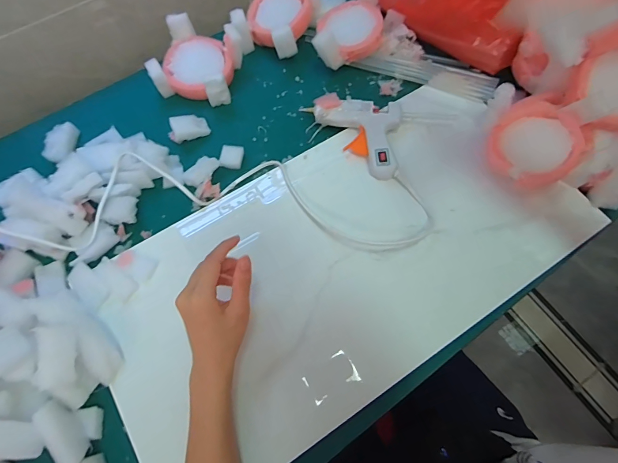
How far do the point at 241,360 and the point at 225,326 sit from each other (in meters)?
0.088

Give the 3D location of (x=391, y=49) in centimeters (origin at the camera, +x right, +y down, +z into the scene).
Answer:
(12.5, -27.6, 53.3)

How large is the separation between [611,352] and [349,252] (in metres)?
1.134

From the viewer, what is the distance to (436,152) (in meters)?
0.472

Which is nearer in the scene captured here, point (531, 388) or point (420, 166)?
point (420, 166)

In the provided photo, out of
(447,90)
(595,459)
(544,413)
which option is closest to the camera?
(595,459)

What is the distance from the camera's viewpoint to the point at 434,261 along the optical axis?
1.391ft

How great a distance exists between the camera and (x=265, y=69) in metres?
0.557

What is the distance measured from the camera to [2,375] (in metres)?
0.349

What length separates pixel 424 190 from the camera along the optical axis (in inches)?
17.90

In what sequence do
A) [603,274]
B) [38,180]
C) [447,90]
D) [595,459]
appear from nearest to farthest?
1. [595,459]
2. [38,180]
3. [447,90]
4. [603,274]

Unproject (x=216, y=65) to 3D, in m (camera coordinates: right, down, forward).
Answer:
(-0.141, -0.253, 0.536)

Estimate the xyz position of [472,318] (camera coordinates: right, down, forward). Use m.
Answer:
(0.186, 0.099, 0.400)

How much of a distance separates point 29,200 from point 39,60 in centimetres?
34.3

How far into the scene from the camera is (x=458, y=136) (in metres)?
0.483

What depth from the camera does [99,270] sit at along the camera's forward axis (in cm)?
41.5

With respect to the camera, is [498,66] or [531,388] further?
[531,388]

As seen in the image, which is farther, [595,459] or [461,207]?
[461,207]

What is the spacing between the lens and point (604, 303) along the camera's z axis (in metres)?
1.131

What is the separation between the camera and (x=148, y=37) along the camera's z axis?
64.2 cm

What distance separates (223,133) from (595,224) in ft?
1.646

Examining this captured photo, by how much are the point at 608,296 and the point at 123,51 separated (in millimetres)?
1503

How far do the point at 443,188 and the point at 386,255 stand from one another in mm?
119
